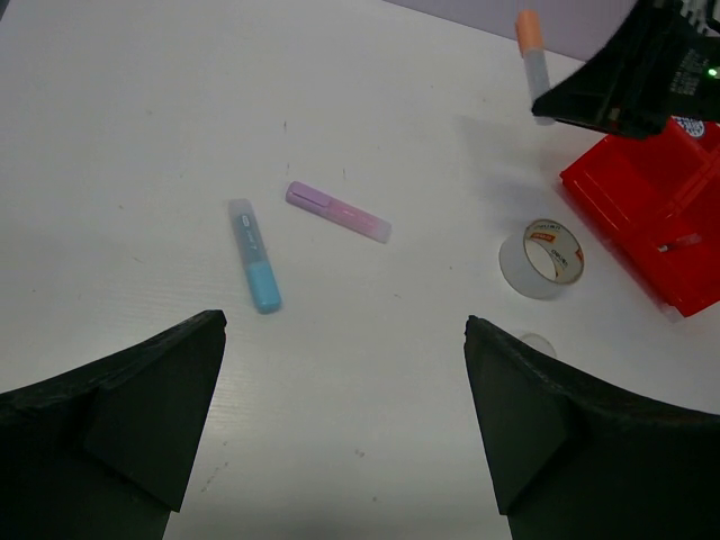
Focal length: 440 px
What depth does the camera see point (158, 250) at? I need it in inches. Reply in plain English.
Answer:
Point (158, 250) sits about 16.1 inches away.
Please tell me the depth of point (423, 296) as seen from the camera. I need it in inches. Reply in plain English.
Answer:
Roughly 18.7 inches from the viewpoint.
Relative to the camera, is point (114, 132) farther off than point (551, 401)?
Answer:
yep
Is it more than 9.5 inches from the camera to point (356, 37)?
Answer:
yep
Quick one: depth of point (498, 133)? I need it in inches. Reply in plain English.
Answer:
Point (498, 133) sits about 23.8 inches away.
What's the depth of point (673, 204) in this frame? I need it in inches. Reply in plain English.
Answer:
Its depth is about 21.1 inches.
Give an estimate of the distance between point (551, 401) and point (498, 133). I need it in inches. Reply in plain English.
Answer:
23.1 inches or so.
Measure the straight-line distance from point (356, 37) to point (423, 296). I need it in inches. Reply in plain English.
Answer:
~14.5 inches
